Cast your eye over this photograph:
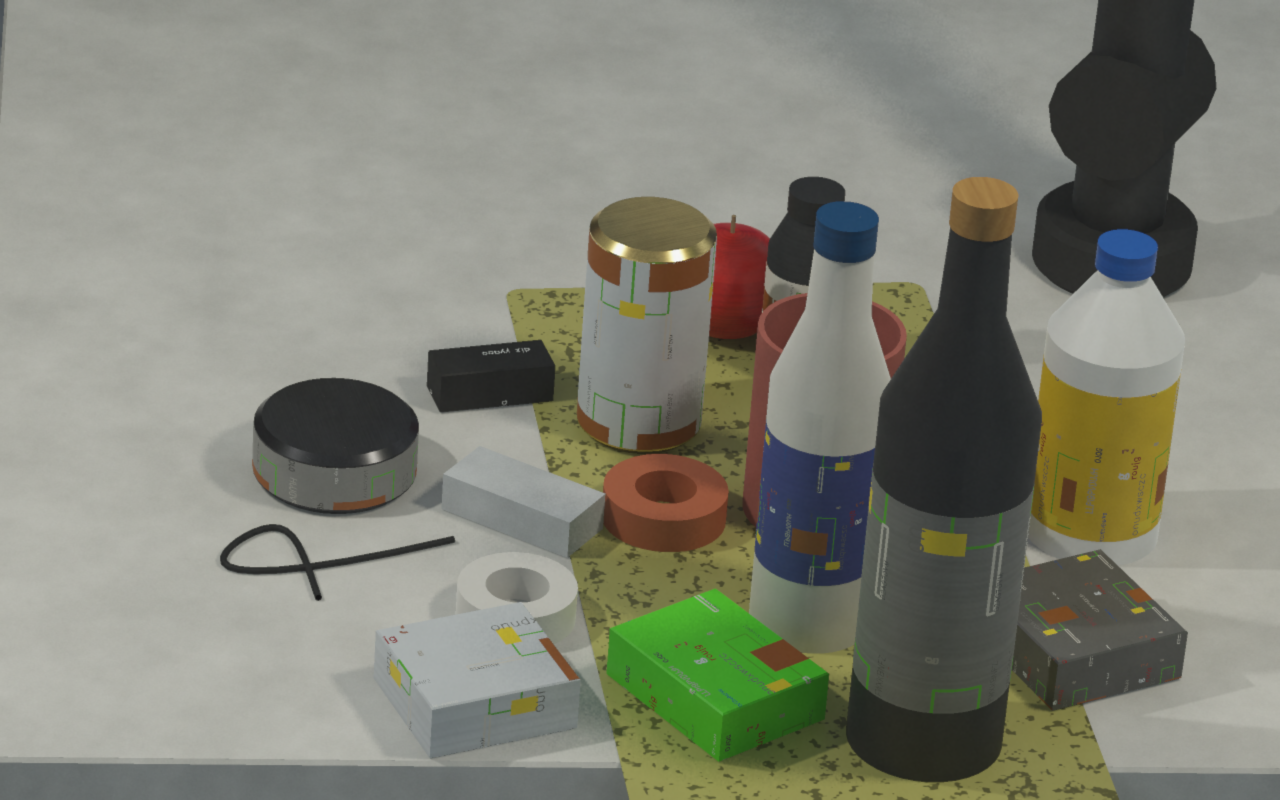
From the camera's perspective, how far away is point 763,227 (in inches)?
115.41

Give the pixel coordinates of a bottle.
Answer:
[948,518]

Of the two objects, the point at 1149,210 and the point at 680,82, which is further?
the point at 680,82

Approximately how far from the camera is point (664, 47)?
311.4 cm

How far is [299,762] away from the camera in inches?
96.76

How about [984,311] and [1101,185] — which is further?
[1101,185]

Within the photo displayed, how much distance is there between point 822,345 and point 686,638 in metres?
0.159

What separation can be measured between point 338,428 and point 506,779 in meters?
0.260

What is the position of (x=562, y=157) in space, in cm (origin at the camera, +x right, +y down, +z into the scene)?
(-4.5, -14.0, 298.7)

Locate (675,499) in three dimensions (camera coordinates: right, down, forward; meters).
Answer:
(0.018, 0.051, 2.672)

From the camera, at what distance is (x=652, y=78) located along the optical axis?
3078 mm

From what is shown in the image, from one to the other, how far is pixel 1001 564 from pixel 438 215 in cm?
60.1

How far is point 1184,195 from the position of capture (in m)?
2.996

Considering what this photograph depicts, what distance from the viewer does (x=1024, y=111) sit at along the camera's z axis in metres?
3.073

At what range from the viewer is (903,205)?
9.725ft

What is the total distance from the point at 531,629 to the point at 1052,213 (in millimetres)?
522

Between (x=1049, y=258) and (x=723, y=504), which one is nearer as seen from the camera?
(x=723, y=504)

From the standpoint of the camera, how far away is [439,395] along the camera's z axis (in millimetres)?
2731
